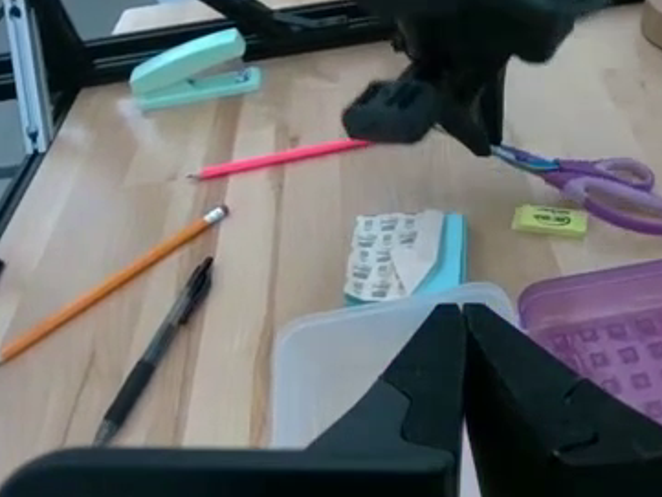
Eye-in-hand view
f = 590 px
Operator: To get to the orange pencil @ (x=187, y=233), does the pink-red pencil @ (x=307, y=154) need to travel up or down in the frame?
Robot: Down.
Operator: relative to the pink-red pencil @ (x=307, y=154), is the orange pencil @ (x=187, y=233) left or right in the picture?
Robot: Left.
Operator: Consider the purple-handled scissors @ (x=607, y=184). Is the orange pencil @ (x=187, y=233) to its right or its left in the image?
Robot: Left.
